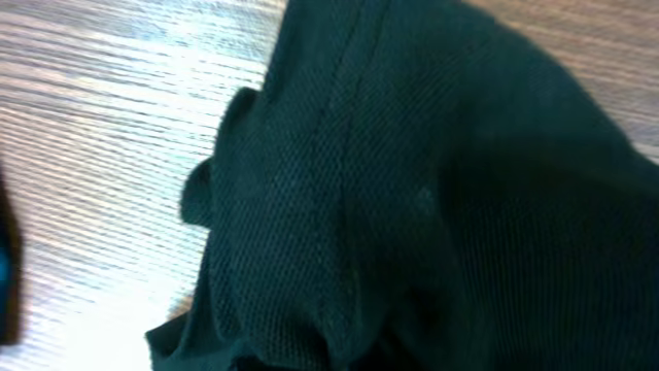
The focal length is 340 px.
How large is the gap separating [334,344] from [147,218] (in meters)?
0.077

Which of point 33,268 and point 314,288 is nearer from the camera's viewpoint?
point 314,288

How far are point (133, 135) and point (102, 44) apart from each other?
1.15 inches

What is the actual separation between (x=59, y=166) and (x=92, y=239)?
26 mm

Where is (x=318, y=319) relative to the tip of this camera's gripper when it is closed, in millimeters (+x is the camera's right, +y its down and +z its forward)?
(-1, -9, -34)

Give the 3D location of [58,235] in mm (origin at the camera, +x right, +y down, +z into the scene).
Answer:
(-89, 16, 109)

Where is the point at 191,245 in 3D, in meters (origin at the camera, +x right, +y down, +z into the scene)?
(-0.044, 0.019, 0.106)

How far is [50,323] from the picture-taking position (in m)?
0.112

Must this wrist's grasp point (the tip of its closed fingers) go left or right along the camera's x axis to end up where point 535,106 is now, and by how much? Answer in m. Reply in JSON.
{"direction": "right", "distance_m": 0.056}

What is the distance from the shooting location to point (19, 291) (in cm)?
11.1

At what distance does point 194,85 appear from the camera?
0.102 m

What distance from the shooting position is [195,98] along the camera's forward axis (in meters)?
0.102

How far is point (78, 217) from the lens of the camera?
0.108 metres

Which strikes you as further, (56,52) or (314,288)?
(56,52)

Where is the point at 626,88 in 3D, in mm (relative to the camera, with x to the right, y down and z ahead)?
(85, -28, 95)

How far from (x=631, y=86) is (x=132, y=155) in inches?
5.91

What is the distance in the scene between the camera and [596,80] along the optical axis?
95 millimetres

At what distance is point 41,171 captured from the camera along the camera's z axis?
0.107 m

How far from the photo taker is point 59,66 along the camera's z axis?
0.104 meters

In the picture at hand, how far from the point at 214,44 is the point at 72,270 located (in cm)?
8.7

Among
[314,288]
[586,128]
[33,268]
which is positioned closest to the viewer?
[314,288]

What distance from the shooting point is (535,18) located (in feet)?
0.310

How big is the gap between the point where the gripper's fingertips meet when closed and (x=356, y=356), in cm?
3.6

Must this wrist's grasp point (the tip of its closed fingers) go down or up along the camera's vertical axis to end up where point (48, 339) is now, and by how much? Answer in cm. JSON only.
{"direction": "down", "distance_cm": 1.8}

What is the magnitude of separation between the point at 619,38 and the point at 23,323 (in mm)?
206

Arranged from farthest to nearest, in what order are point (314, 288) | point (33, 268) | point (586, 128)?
point (33, 268), point (586, 128), point (314, 288)
